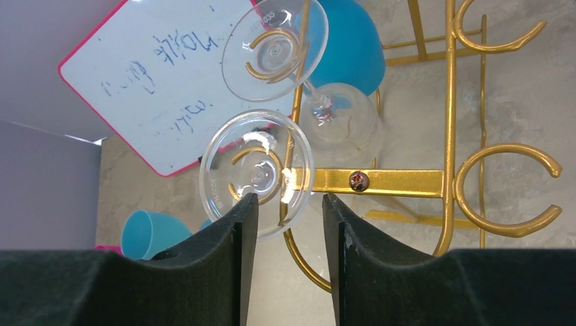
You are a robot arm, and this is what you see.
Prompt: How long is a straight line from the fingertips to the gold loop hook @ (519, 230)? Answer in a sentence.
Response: The Euclidean distance from the gripper fingertips to the gold loop hook @ (519, 230) is 3.7 in.

